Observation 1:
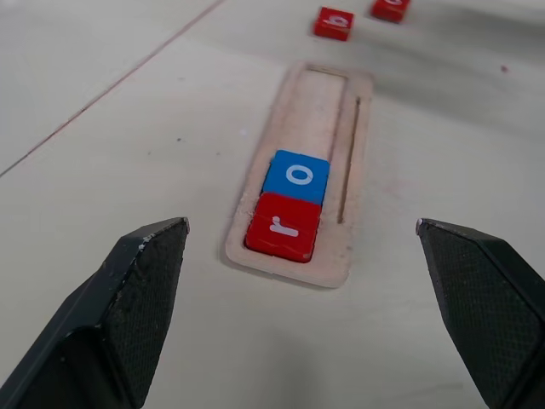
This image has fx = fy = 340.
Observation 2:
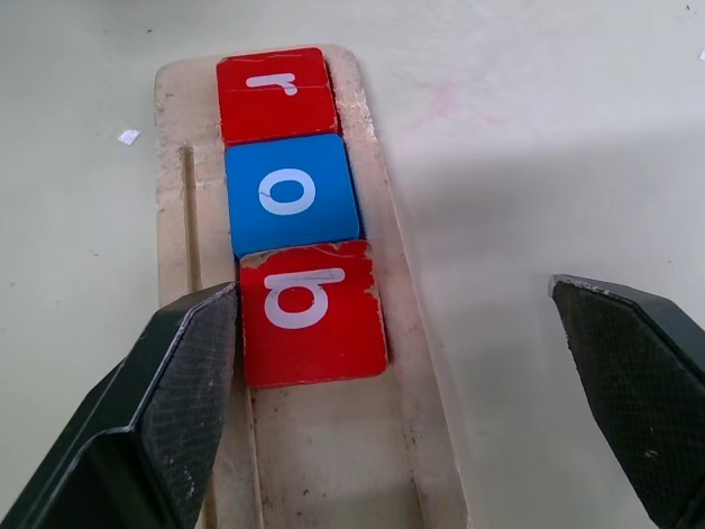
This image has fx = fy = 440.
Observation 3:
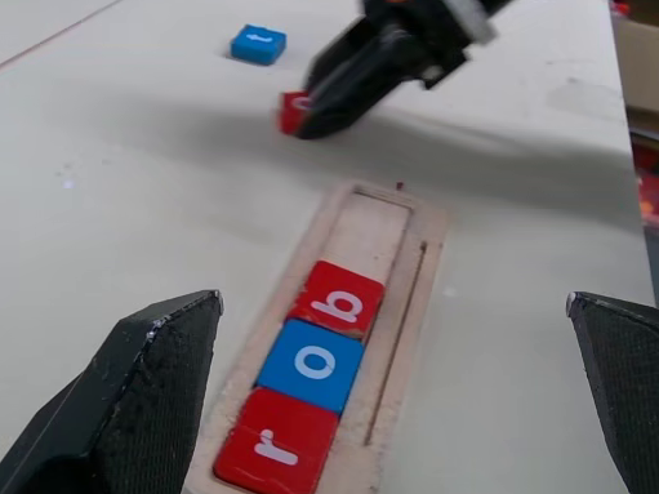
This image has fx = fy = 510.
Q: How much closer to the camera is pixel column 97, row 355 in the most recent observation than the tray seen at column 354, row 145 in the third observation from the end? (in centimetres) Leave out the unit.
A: 12
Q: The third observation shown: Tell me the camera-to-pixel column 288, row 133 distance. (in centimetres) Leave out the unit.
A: 29
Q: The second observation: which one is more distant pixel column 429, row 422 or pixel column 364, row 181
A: pixel column 364, row 181
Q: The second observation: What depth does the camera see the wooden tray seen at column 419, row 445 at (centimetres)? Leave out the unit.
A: 9
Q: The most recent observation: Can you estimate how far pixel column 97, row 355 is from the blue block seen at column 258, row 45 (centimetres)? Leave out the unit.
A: 31
